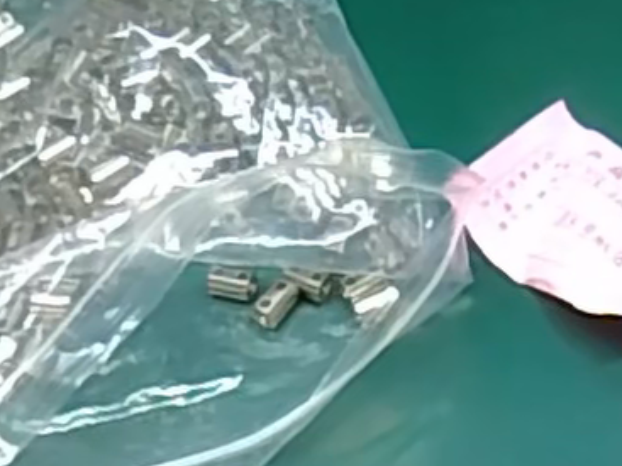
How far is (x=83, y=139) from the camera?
402 mm

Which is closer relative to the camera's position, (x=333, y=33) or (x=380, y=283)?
(x=380, y=283)

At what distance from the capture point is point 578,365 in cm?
34.3

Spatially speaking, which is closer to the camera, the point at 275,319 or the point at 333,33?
the point at 275,319

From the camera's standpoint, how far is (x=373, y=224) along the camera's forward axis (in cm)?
37.1

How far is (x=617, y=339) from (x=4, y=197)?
207 millimetres

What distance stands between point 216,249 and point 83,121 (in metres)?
0.075

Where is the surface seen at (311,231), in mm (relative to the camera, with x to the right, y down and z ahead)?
(0, -1, 374)

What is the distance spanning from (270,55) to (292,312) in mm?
114

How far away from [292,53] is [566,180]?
0.380 ft

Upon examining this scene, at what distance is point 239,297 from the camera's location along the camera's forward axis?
0.369m

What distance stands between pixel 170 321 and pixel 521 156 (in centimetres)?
13.1

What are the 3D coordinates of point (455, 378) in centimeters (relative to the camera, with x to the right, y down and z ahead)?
(4.3, 4.4, 34.5)

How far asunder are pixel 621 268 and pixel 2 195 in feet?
0.673

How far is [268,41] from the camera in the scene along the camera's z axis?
1.433 ft

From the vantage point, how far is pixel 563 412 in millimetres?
335

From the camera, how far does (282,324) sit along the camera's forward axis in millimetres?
365

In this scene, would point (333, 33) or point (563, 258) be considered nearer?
point (563, 258)

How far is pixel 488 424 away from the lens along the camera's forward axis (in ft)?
1.098

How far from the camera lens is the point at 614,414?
33.3 centimetres

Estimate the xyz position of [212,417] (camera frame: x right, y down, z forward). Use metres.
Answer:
(-0.029, 0.055, 0.345)
